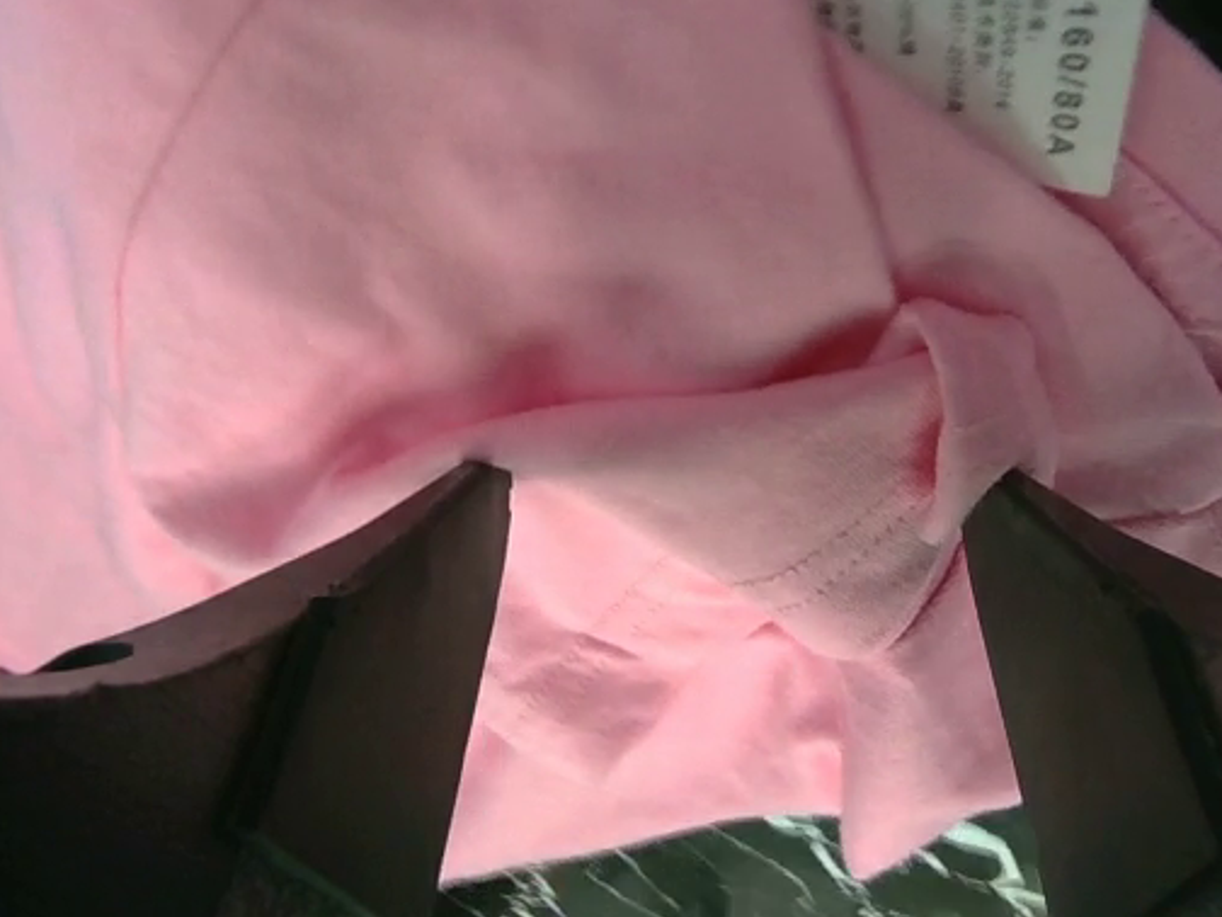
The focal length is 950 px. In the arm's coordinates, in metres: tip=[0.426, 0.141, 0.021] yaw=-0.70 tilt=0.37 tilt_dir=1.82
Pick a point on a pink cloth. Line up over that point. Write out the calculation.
Pink cloth: pixel (413, 127)
Going straight down, the gripper lands at: (733, 478)
Gap right in the image ~ -0.048 m
Gap up in the image ~ 0.051 m
Image right, in the arm's axes = (cos(yaw), sin(yaw)) = (cos(-0.70), sin(-0.70)) = (0.765, -0.644)
Image up, in the arm's axes = (-sin(yaw), cos(yaw)) = (0.644, 0.765)
Move = gap right * image right + gap up * image up = -0.048 * (0.765, -0.644) + 0.051 * (0.644, 0.765) = (-0.004, 0.070) m
New position = tip + move = (0.426, 0.141) + (-0.004, 0.070) = (0.422, 0.211) m
Length of the move = sqrt((-0.004)**2 + 0.070**2) = 0.070 m
Lined up to begin with (within 0.02 m)? 0.070 >= 0.02, so no
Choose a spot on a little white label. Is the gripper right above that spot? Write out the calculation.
Little white label: pixel (1007, 15)
Going straight down, the gripper lands at: (733, 478)
Gap right in the image ~ 0.030 m
Gap up in the image ~ 0.071 m
Image right, in the arm's axes = (cos(yaw), sin(yaw)) = (cos(-0.70), sin(-0.70)) = (0.765, -0.644)
Image up, in the arm's axes = (-sin(yaw), cos(yaw)) = (0.644, 0.765)
Move = gap right * image right + gap up * image up = 0.030 * (0.765, -0.644) + 0.071 * (0.644, 0.765) = (0.069, 0.035) m
New position = tip + move = (0.426, 0.141) + (0.069, 0.035) = (0.495, 0.176) m
Length of the move = sqrt(0.069**2 + 0.035**2) = 0.077 m
Lined up (within 0.02 m)? 0.077 >= 0.02, so no
